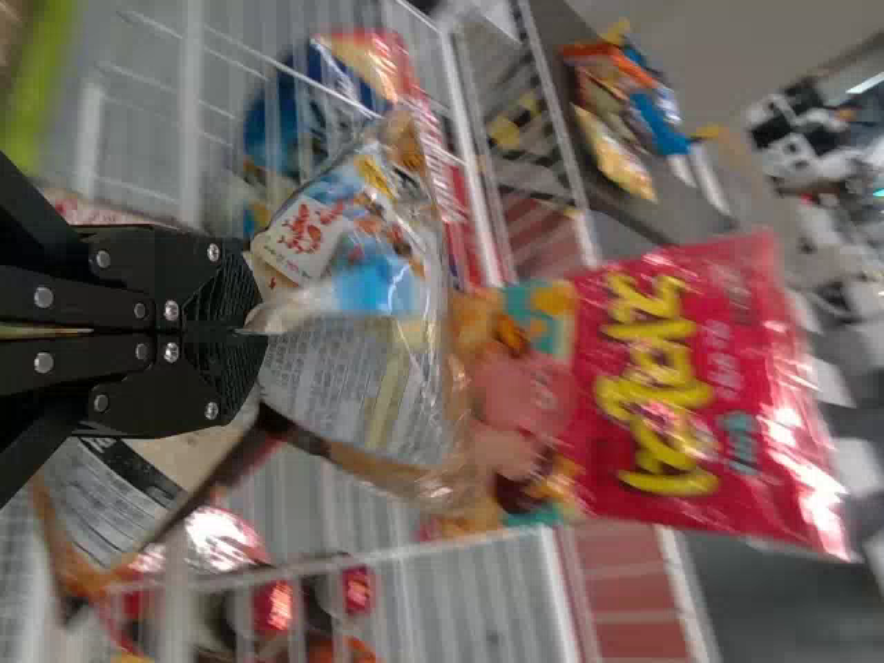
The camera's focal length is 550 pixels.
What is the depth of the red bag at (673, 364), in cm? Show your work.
Physical size ≈ 15.4 cm
Edge pixels: (645, 256), (718, 531)
Size in pixels = √((718 − 645)² + (531 − 256)²) = 285 px
Distance from the camera = focal length × physical size ÷ size in pixels = 550 × 15.4 ÷ 285 = 29.7 cm
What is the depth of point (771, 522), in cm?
26.0
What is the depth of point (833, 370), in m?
5.51
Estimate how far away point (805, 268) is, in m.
5.79
